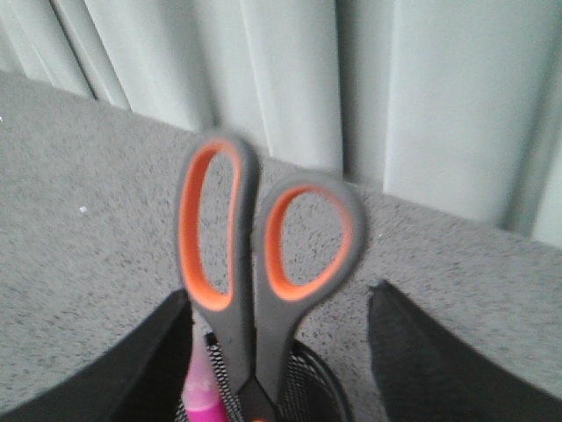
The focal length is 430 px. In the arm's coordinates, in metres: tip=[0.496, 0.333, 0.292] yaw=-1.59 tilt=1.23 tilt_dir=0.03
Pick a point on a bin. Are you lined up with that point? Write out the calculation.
Bin: pixel (313, 390)
Spot straight below the gripper: below the image
Gap right in the image ~ 0.001 m
Gap up in the image ~ 0.013 m
Image right, in the arm's axes = (cos(yaw), sin(yaw)) = (cos(-1.59), sin(-1.59)) = (-0.019, -1.000)
Image up, in the arm's axes = (-sin(yaw), cos(yaw)) = (1.000, -0.019)
Move = gap right * image right + gap up * image up = 0.001 * (-0.019, -1.000) + 0.013 * (1.000, -0.019) = (0.013, -0.001) m
Target = tip + move = (0.496, 0.333) + (0.013, -0.001) = (0.509, 0.332) m
Length of the move = sqrt(0.013**2 + (-0.001)**2) = 0.013 m
Lined up (within 0.02 m)? 0.013 < 0.02, so yes
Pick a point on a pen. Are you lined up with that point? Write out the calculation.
Pen: pixel (201, 399)
Spot straight below the gripper: below the image
Gap right in the image ~ -0.043 m
Gap up in the image ~ 0.011 m
Image right, in the arm's axes = (cos(yaw), sin(yaw)) = (cos(-1.59), sin(-1.59)) = (-0.019, -1.000)
Image up, in the arm's axes = (-sin(yaw), cos(yaw)) = (1.000, -0.019)
Move = gap right * image right + gap up * image up = -0.043 * (-0.019, -1.000) + 0.011 * (1.000, -0.019) = (0.012, 0.043) m
Target = tip + move = (0.496, 0.333) + (0.012, 0.043) = (0.508, 0.376) m
Length of the move = sqrt(0.012**2 + 0.043**2) = 0.045 m
Lined up (within 0.02 m)? 0.045 >= 0.02, so no
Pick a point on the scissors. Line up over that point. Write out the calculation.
Scissors: pixel (262, 264)
Spot straight below the gripper: below the image
Gap right in the image ~ -0.007 m
Gap up in the image ~ 0.026 m
Image right, in the arm's axes = (cos(yaw), sin(yaw)) = (cos(-1.59), sin(-1.59)) = (-0.019, -1.000)
Image up, in the arm's axes = (-sin(yaw), cos(yaw)) = (1.000, -0.019)
Move = gap right * image right + gap up * image up = -0.007 * (-0.019, -1.000) + 0.026 * (1.000, -0.019) = (0.026, 0.007) m
Target = tip + move = (0.496, 0.333) + (0.026, 0.007) = (0.522, 0.340) m
Length of the move = sqrt(0.026**2 + 0.007**2) = 0.027 m
Lined up to begin with (within 0.02 m)? 0.027 >= 0.02, so no
